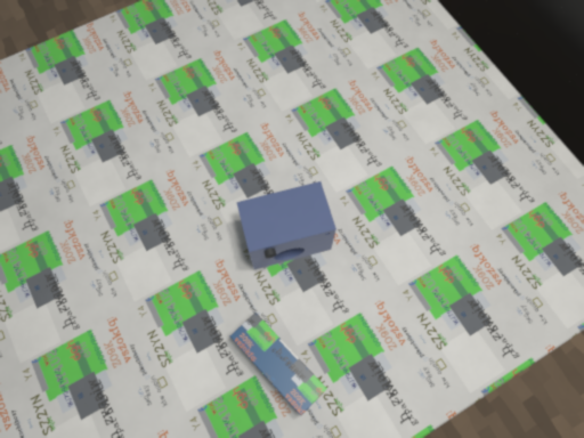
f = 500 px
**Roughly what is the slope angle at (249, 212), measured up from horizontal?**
0°

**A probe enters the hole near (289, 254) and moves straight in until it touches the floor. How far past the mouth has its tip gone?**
1.0 cm

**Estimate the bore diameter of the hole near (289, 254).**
4.1 cm

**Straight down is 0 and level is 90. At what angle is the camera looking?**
21°

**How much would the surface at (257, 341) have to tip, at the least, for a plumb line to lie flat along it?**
90°

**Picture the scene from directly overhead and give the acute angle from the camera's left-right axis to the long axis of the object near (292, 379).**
46°

